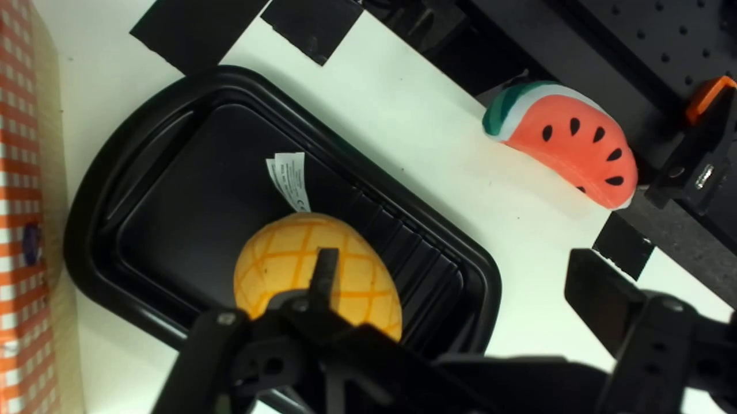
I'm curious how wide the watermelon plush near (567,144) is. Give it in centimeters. Around 4.9cm.
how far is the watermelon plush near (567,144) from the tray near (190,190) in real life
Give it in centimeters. Around 23.8cm.
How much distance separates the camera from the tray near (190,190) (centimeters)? Around 26.1cm.
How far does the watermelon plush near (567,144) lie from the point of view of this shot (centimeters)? Around 26.7cm.
